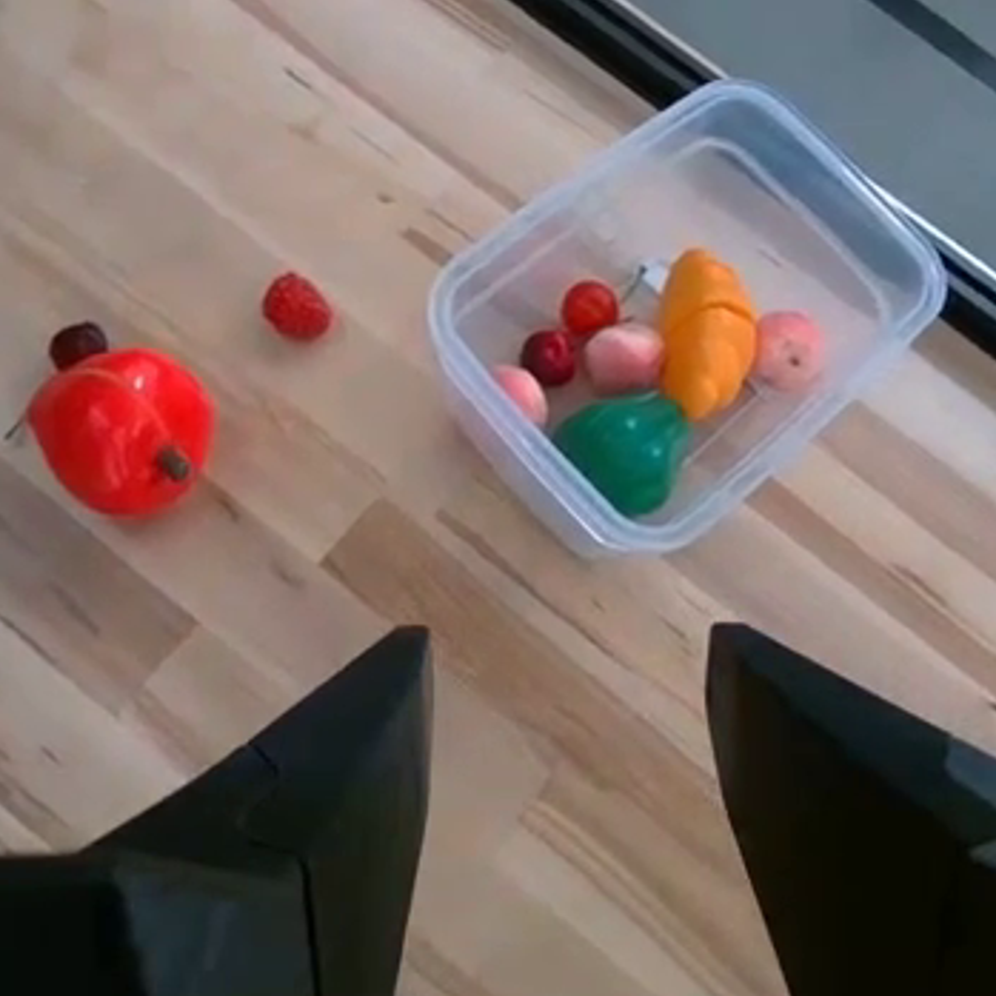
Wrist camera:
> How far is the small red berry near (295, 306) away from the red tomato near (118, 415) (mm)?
~89 millimeters
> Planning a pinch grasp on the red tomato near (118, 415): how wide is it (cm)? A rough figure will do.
~6 centimeters
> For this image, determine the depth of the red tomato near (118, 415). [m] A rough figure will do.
~0.31 meters
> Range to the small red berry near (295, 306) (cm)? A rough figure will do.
~37 centimeters
